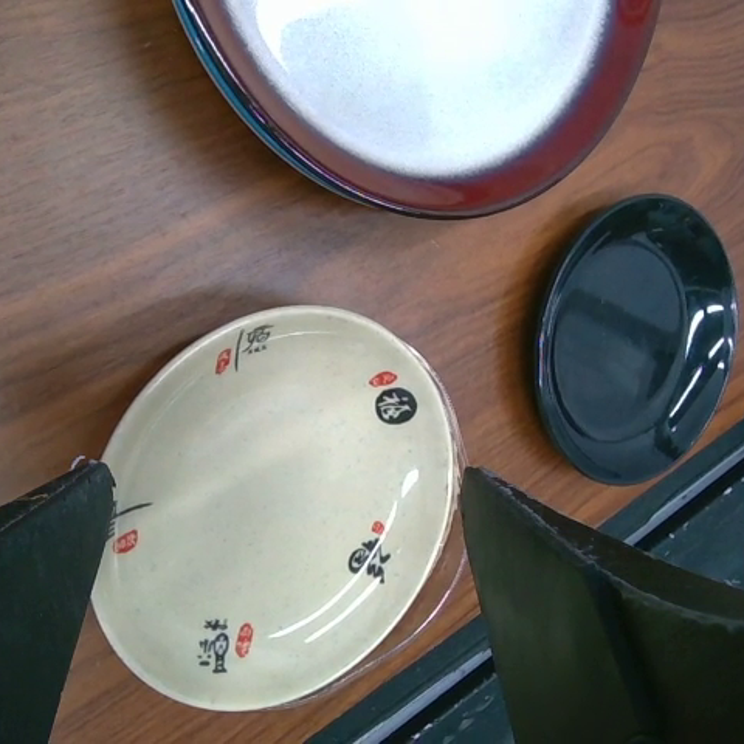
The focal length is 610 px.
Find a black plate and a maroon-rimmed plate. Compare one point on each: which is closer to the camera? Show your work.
Black plate: at (637, 326), depth ≈ 32.4 cm
Maroon-rimmed plate: at (434, 107), depth ≈ 22.0 cm
Comparison: 22.0 < 32.4
Closer: maroon-rimmed plate
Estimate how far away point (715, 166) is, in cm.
34.1
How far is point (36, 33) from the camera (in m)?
0.193
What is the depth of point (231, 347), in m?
0.204
